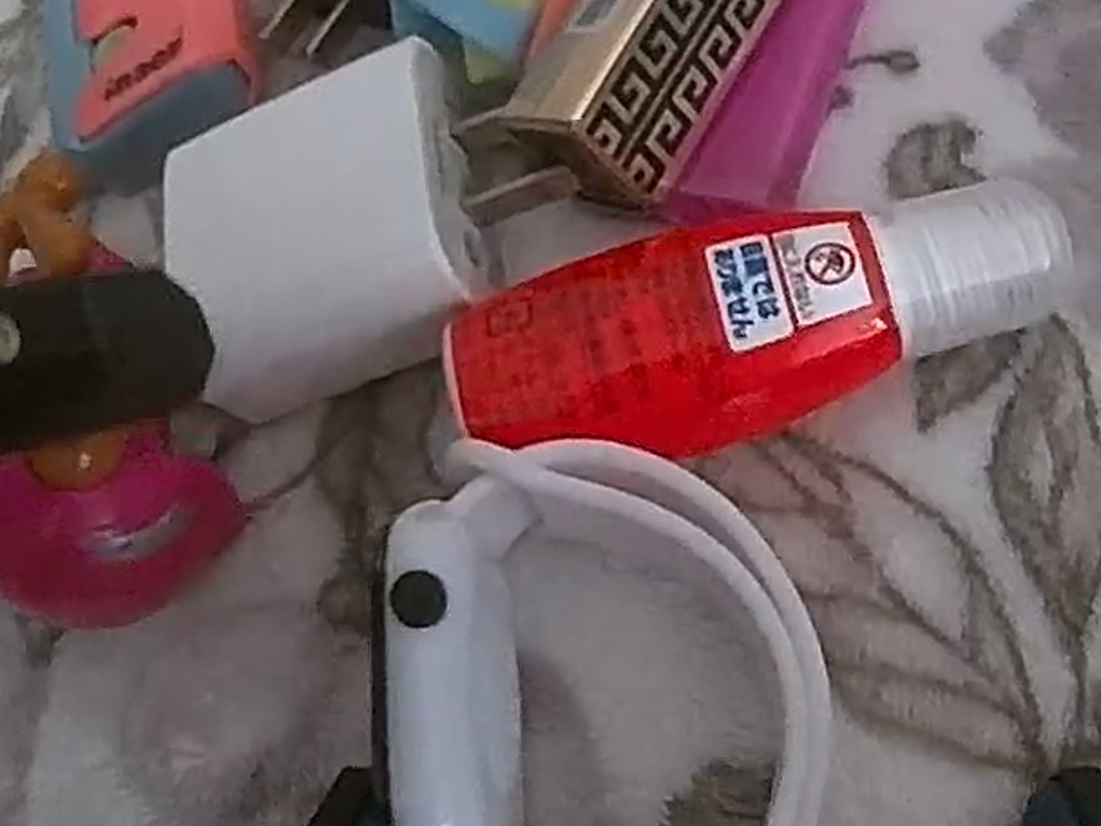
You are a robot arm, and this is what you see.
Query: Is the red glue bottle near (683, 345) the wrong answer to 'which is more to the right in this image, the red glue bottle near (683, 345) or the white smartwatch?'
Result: no
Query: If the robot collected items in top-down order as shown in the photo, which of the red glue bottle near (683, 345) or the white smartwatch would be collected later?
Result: the white smartwatch
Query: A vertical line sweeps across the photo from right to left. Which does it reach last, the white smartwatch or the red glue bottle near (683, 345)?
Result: the white smartwatch
